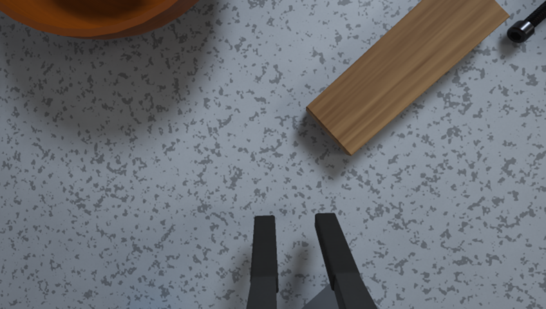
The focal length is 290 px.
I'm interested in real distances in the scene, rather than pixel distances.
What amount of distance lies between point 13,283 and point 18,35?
145 mm

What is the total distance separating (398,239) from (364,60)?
0.091 metres

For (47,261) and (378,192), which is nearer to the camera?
(378,192)

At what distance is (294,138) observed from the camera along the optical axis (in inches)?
6.01

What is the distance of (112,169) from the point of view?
0.164 meters

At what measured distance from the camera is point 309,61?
0.150 metres

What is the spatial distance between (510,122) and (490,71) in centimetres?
2.7

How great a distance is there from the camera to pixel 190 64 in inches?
6.16

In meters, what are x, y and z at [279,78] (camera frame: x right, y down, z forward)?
(0.004, -0.039, 0.152)

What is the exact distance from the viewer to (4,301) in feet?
0.573

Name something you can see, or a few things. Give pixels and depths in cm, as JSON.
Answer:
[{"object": "bolt", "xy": [527, 25], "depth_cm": 13.0}, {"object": "block", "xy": [402, 67], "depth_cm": 13.1}]

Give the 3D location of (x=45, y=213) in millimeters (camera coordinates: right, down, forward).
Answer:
(-132, 34, 169)

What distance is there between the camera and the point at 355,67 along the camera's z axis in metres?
0.133

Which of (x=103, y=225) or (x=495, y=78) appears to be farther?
(x=103, y=225)

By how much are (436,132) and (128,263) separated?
0.180 metres

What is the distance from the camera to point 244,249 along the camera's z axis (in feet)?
0.518

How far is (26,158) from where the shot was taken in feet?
0.554

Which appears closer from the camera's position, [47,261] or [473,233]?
[473,233]
